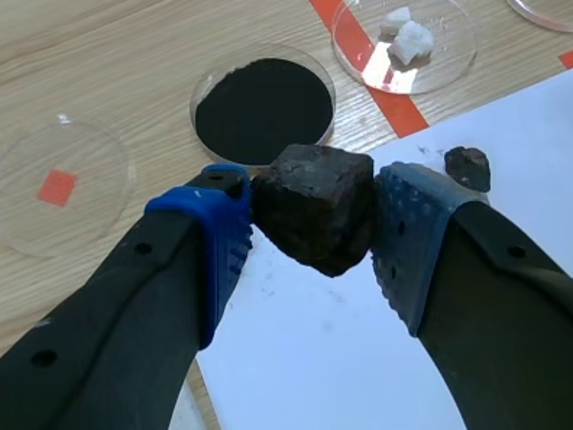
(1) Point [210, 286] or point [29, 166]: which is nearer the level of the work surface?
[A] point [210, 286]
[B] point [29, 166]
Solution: [B] point [29, 166]
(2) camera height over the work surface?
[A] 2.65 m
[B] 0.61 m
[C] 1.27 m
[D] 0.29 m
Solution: [D] 0.29 m
